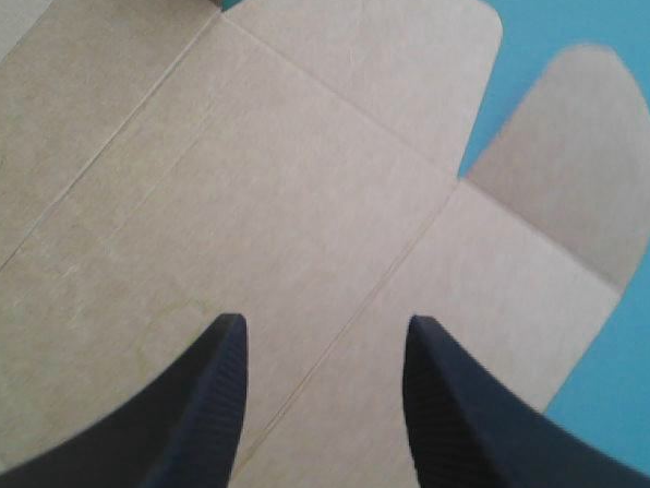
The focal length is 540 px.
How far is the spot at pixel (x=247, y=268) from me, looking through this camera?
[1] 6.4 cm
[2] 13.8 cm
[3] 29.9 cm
3
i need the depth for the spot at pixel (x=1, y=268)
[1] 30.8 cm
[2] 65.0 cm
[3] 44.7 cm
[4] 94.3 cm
1
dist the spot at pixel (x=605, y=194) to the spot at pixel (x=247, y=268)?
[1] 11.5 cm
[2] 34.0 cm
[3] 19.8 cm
3
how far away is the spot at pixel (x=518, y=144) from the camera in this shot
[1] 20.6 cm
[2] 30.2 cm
2
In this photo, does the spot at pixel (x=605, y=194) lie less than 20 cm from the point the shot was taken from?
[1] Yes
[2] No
2
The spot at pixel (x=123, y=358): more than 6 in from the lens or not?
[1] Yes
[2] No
1
